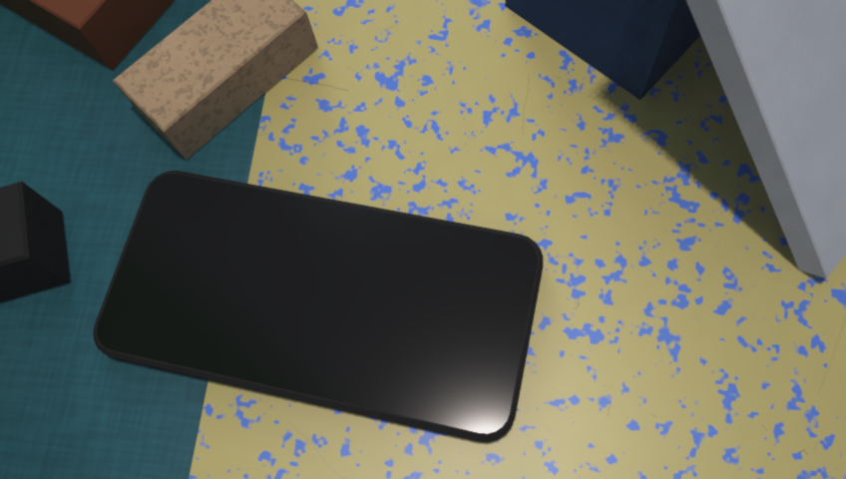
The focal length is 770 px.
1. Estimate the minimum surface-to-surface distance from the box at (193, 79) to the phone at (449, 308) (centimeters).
0.7 centimetres
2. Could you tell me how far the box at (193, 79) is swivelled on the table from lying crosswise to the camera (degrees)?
45°
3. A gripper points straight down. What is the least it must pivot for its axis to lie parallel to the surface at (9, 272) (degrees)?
0°
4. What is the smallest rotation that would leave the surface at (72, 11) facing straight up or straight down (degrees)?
0°
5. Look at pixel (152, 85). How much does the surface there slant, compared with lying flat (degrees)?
0°
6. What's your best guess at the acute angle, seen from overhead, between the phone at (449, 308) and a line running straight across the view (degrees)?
13°
